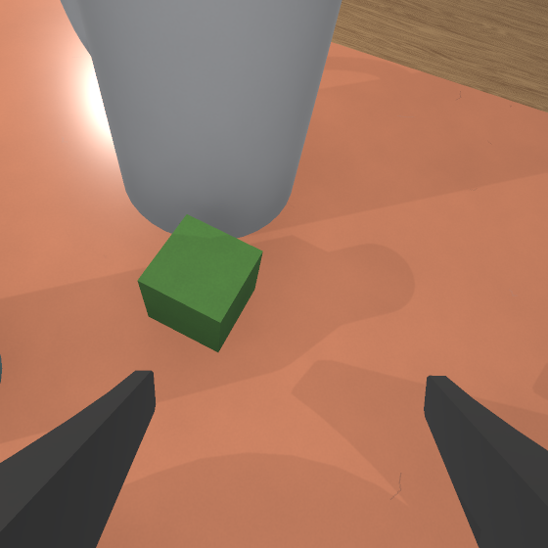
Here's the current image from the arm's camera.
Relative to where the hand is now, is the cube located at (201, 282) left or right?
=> left
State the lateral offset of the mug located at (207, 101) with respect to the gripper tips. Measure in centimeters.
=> left 2.3 centimeters
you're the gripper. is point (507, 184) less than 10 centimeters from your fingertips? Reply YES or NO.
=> NO
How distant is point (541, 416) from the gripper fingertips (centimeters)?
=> about 11.3 centimeters
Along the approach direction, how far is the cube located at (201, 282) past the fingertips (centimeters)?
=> about 3.1 centimeters
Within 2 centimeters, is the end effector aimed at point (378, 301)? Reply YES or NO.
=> NO
